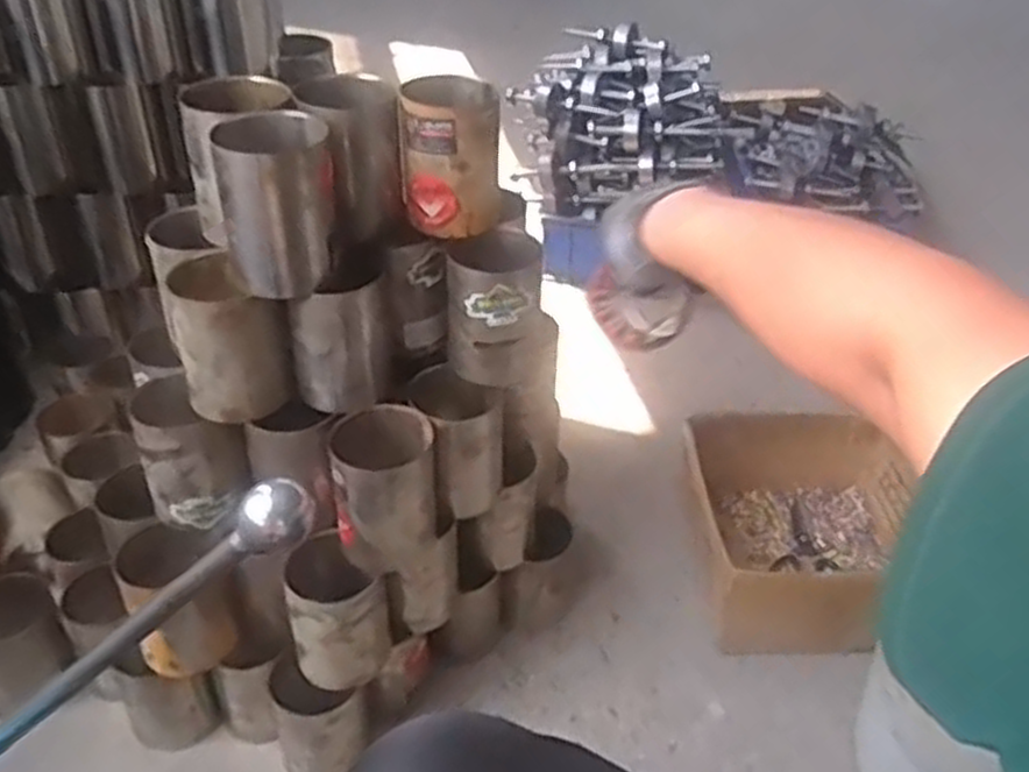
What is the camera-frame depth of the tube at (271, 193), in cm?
76.8
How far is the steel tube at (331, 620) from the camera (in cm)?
88.4
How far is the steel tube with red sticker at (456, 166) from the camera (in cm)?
87.1
